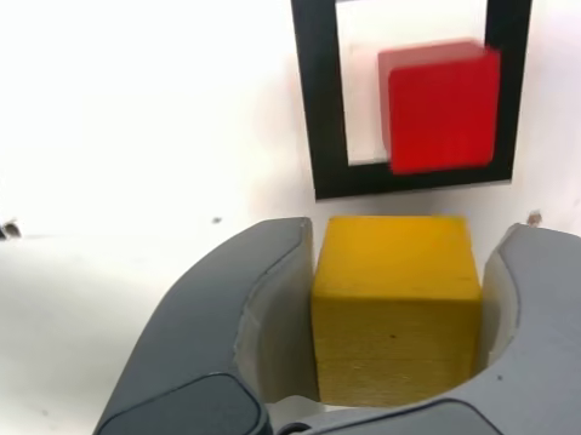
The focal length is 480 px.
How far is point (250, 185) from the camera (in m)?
0.236
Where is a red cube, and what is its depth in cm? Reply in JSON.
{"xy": [442, 107], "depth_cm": 17.7}
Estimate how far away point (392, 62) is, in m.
0.181
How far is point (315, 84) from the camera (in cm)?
20.9
